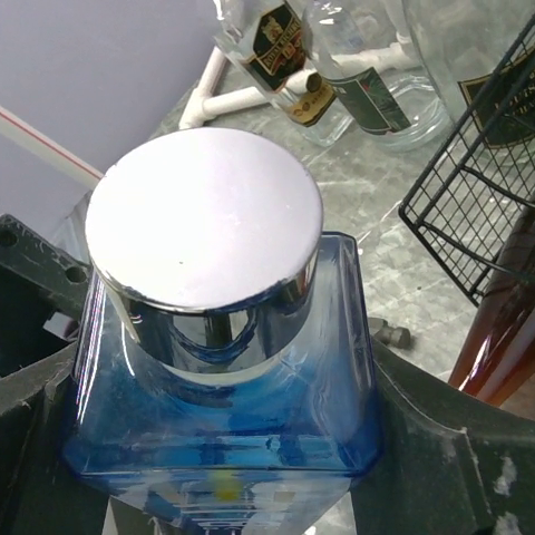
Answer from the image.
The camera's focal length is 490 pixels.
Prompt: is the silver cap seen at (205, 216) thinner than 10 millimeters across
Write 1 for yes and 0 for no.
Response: 0

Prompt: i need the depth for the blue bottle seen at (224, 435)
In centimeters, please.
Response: 8.1 centimeters.

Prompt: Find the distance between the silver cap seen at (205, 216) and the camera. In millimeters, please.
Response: 73 millimeters.

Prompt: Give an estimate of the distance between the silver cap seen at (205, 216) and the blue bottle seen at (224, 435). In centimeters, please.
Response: 3.7 centimeters.

